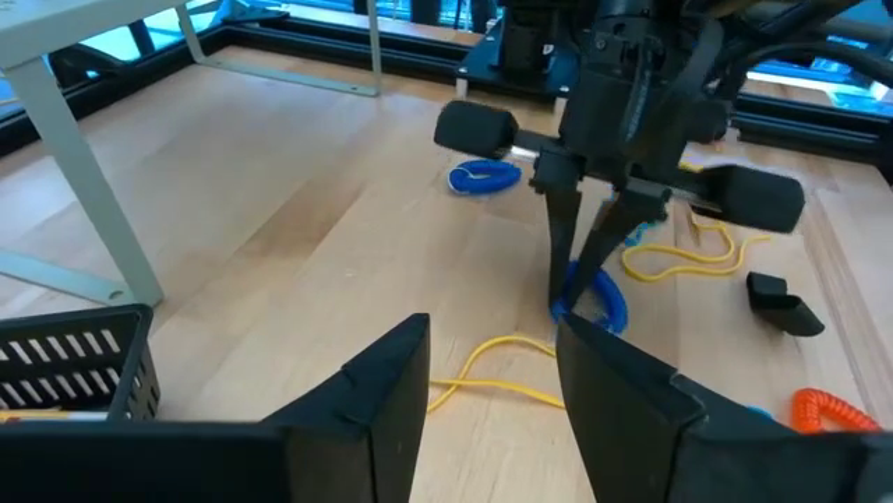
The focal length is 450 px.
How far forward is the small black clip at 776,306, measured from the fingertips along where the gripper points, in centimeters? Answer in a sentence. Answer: The gripper's remaining advance to be level with the small black clip at 776,306 is 14.2 centimeters.
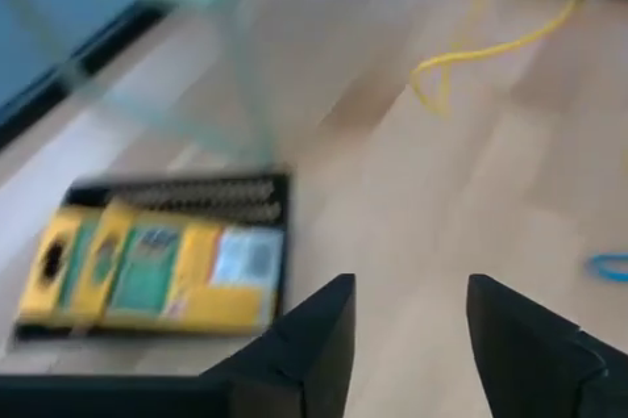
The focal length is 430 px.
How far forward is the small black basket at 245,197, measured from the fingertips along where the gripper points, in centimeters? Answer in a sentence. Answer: The gripper's remaining advance to be level with the small black basket at 245,197 is 18.8 centimeters.
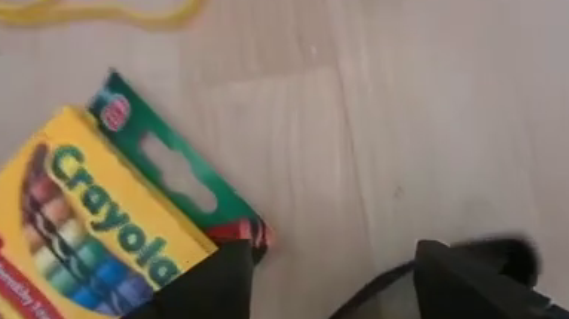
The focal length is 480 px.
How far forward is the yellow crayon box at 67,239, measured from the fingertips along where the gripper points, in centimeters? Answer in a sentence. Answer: The gripper's remaining advance to be level with the yellow crayon box at 67,239 is 1.9 centimeters.
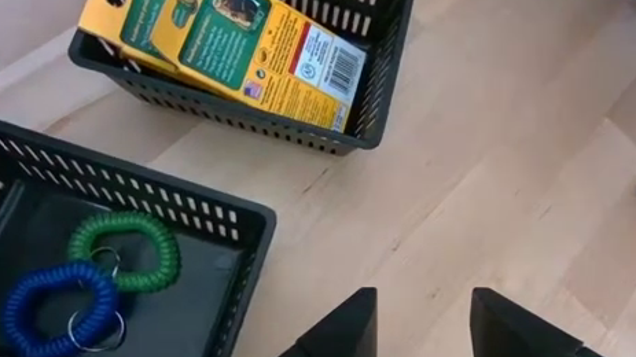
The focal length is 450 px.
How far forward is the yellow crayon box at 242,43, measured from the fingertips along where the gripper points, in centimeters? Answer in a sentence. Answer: The gripper's remaining advance to be level with the yellow crayon box at 242,43 is 17.0 centimeters.
